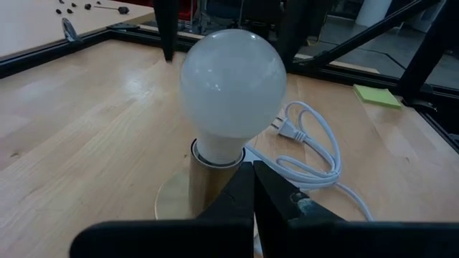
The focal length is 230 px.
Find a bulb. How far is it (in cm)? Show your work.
Position in the image: (233, 76)
Edges: (215, 32), (250, 137)
Apparent span = sqrt((250 - 215)^2 + (137 - 32)^2) = 111 px
True span ≈ 5.8 cm
Distance from the camera = focal length * true span / apparent span = 230 * 5.8 / 111 = 12.0 cm
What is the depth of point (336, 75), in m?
0.530
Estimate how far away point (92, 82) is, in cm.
38.7
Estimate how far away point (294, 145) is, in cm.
31.9
